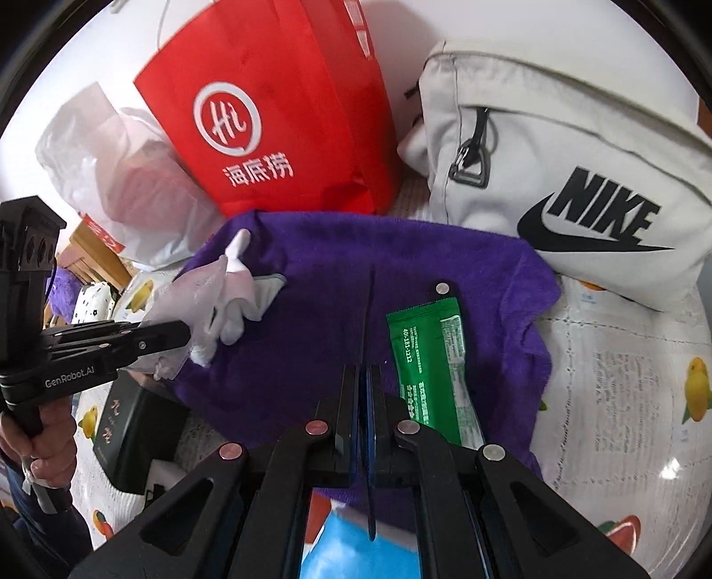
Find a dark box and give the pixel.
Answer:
(134, 428)

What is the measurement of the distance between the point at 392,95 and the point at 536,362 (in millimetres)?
301

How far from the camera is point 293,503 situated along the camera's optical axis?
4.8 cm

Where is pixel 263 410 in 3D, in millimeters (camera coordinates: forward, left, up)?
(196, 78, -85)

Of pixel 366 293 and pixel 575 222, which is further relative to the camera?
pixel 366 293

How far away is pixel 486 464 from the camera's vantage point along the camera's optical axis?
5.9 cm

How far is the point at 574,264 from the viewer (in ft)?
0.553

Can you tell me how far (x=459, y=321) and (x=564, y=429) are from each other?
11.3 cm

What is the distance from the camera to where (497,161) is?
16.3cm

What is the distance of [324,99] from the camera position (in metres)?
0.165

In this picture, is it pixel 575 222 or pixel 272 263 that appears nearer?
pixel 575 222

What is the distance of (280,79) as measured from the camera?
151 mm

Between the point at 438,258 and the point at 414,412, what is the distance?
0.125 meters

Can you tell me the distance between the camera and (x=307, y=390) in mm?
197

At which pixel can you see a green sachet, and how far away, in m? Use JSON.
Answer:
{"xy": [427, 370], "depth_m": 0.177}

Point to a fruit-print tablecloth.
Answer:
[623,383]

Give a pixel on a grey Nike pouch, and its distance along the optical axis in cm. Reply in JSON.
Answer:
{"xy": [570, 178], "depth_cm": 13.2}

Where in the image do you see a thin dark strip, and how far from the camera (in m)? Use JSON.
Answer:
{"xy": [367, 313], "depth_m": 0.221}

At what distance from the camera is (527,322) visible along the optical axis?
145mm

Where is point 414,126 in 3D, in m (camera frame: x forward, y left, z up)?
(0.223, -0.052, 0.172)

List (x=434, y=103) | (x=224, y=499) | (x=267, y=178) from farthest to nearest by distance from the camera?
(x=267, y=178)
(x=434, y=103)
(x=224, y=499)
